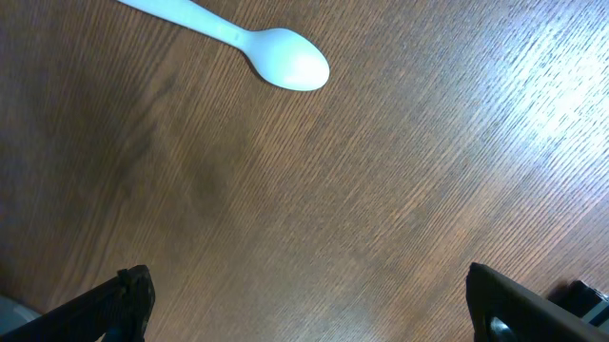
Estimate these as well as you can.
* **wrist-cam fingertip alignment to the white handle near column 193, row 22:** 7.0 cm left; 7.6 cm up
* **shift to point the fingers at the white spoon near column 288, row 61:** 0.9 cm left; 5.3 cm up
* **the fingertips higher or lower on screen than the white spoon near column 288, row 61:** lower
